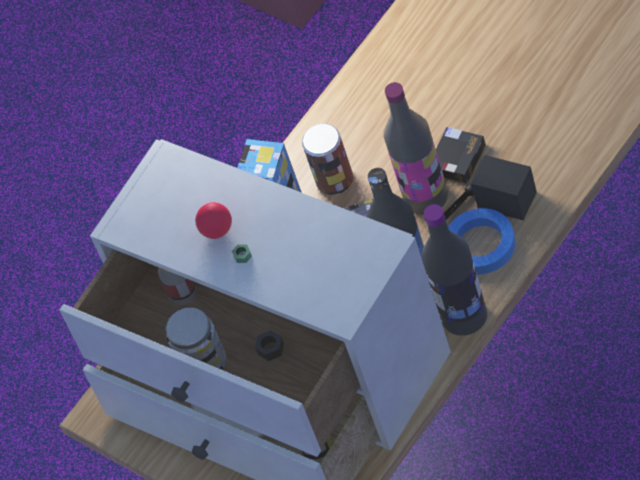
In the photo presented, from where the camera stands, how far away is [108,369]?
15.201 feet

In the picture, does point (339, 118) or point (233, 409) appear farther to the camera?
point (339, 118)

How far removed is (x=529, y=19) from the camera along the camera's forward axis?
4.992m

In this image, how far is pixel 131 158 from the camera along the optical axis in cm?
587.0

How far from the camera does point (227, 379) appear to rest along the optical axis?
432.3cm

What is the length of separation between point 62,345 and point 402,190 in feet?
3.677

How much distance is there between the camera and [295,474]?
14.629 feet

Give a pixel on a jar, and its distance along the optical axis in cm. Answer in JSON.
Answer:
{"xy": [195, 337], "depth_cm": 441.4}

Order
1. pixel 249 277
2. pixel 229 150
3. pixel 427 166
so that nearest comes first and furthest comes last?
pixel 249 277 → pixel 427 166 → pixel 229 150

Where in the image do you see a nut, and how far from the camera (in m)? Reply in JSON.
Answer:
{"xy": [239, 250], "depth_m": 4.422}

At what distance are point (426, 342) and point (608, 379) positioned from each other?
89.4 centimetres

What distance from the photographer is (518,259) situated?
15.493 feet

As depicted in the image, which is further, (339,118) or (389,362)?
(339,118)

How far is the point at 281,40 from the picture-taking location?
19.560 feet

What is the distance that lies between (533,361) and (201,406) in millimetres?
1109

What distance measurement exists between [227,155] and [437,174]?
114.5cm

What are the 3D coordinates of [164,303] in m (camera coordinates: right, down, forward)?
(-0.248, 0.101, 4.597)

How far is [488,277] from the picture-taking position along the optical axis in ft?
15.468

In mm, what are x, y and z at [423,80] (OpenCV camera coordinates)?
(178, -274, 4965)
